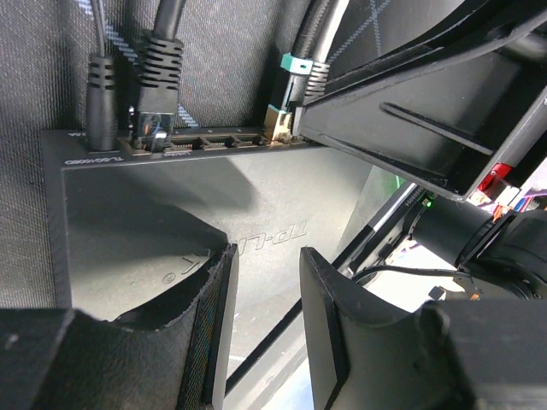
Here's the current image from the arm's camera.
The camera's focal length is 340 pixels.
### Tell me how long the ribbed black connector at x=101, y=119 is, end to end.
26 millimeters

